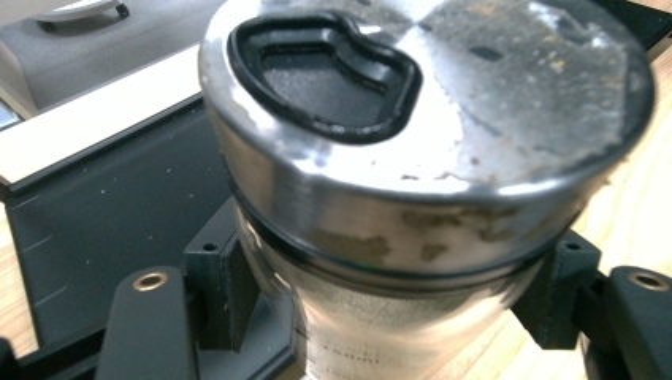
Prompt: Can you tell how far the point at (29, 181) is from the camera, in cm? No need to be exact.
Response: 21cm

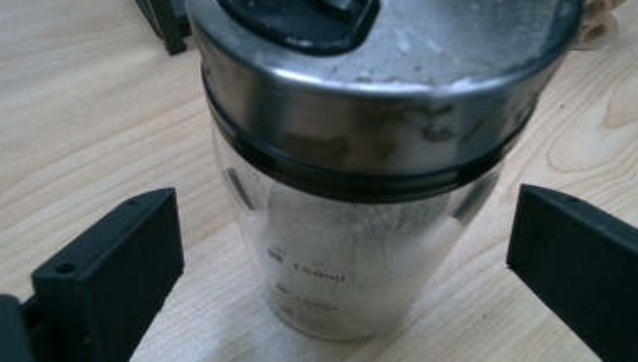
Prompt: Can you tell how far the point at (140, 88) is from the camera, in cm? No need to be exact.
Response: 21cm

